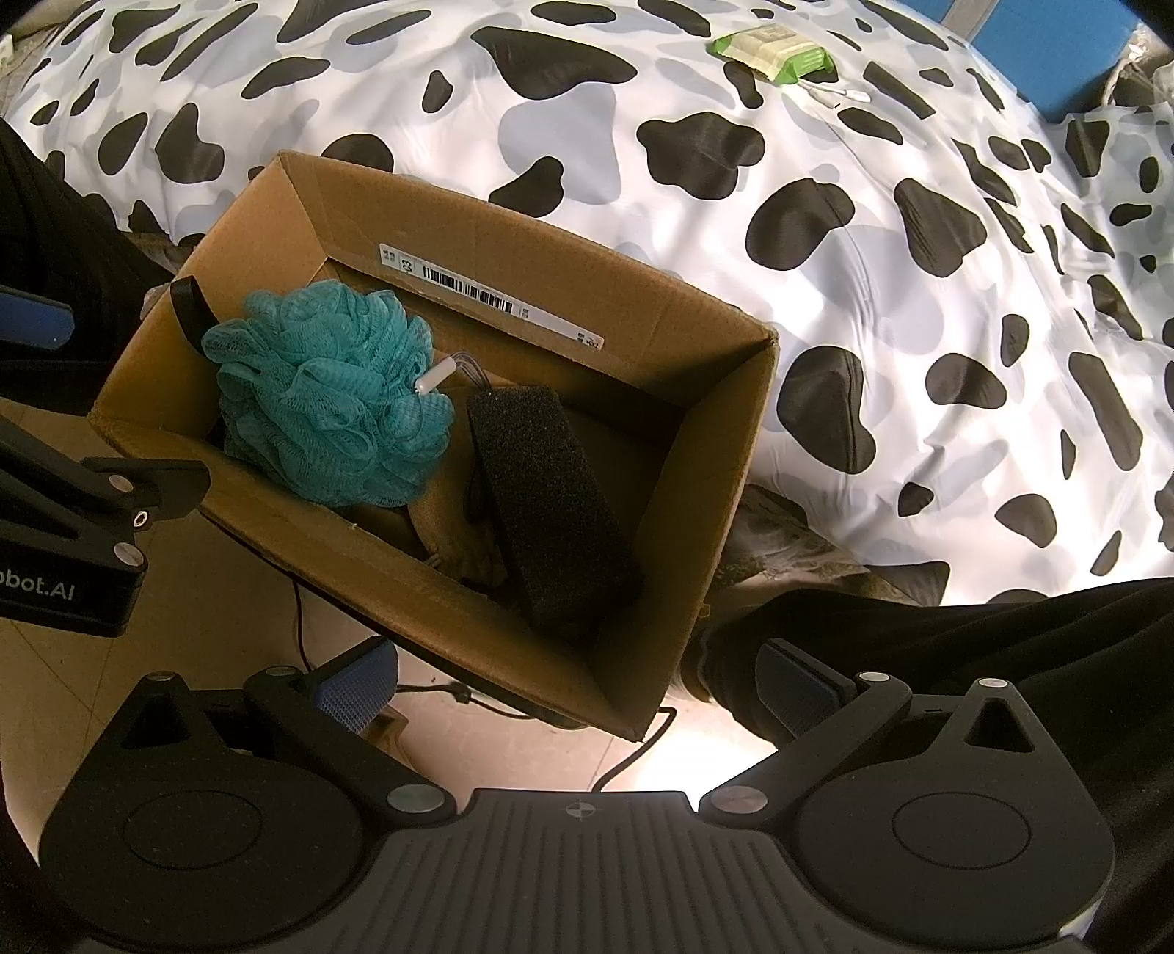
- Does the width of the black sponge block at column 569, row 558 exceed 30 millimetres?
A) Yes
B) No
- A
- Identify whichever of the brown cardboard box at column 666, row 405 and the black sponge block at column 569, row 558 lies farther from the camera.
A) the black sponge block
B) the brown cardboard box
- B
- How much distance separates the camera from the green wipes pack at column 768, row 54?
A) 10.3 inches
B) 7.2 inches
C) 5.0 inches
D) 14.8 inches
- A
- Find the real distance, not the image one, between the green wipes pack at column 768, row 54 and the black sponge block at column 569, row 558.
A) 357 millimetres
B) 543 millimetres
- A
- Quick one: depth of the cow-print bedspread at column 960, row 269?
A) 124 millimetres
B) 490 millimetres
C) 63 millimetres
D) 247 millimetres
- D
